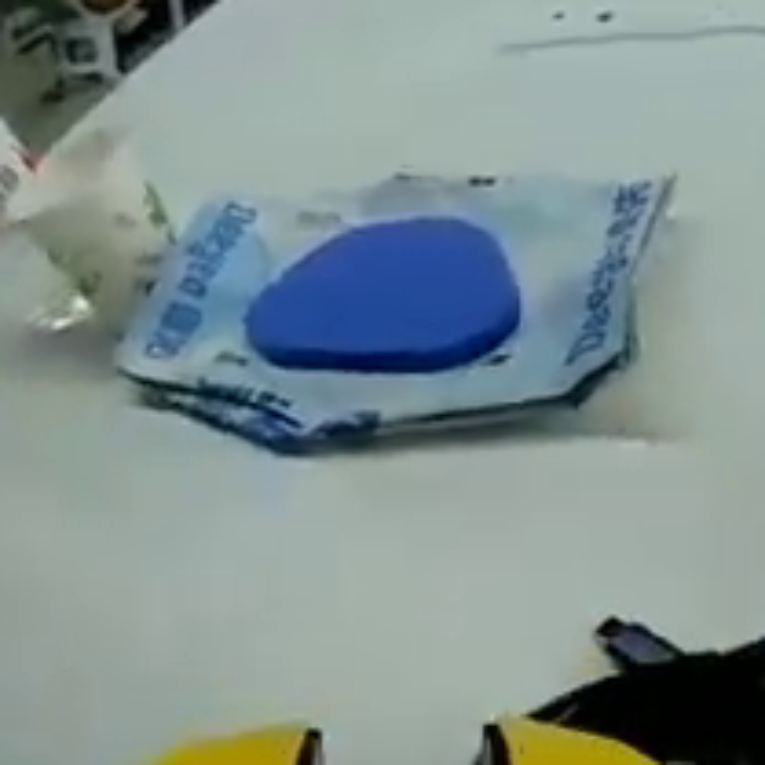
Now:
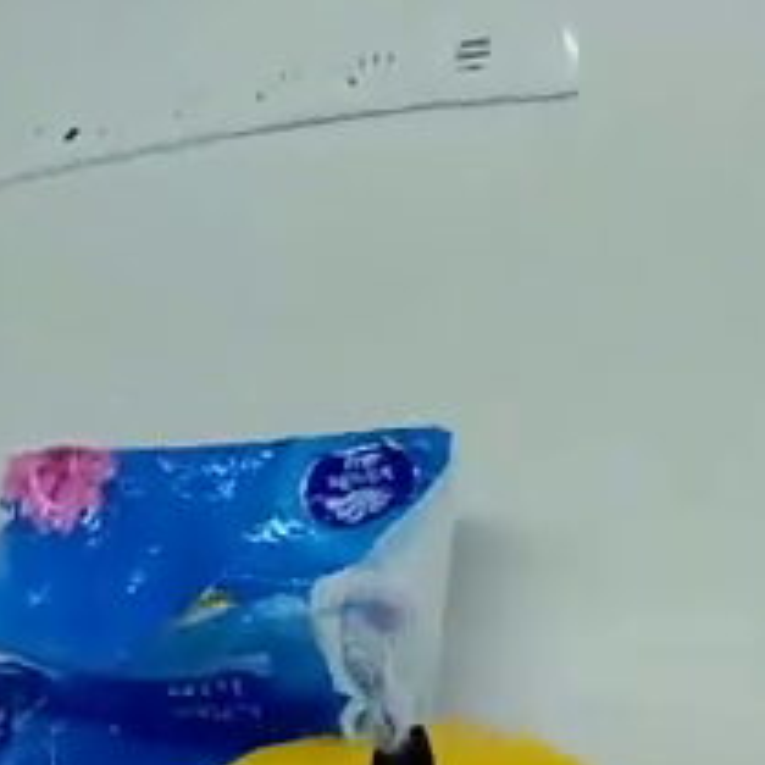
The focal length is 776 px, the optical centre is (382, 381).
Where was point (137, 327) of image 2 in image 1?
[756, 124]
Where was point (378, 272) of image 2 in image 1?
out of view
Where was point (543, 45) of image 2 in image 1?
out of view
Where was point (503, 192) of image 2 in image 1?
out of view
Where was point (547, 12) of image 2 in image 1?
out of view
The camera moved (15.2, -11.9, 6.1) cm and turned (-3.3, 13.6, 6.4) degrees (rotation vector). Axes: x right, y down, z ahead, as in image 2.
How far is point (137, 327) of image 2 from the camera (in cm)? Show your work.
Same point in image 1: (756, 124)
Lens distortion: too large to triangulate
Depth ≈ 24.4 cm
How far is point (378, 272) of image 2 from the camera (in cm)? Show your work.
Same point in image 1: out of view, so can't triangulate
Depth ≈ 22.7 cm
